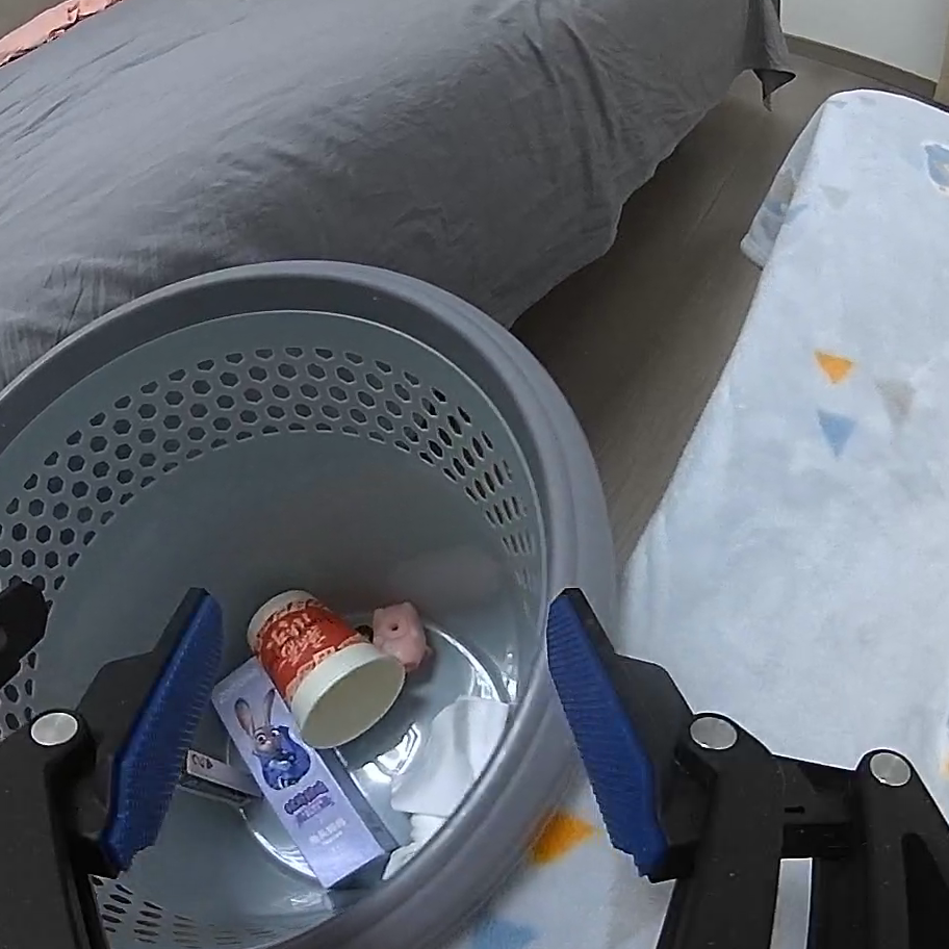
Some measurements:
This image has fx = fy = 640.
3D distance between the red-and-white paper cup seen at (337,684) and the basket seen at (262,430): 14.2 cm
max dimension of the red-and-white paper cup: 9.8 cm
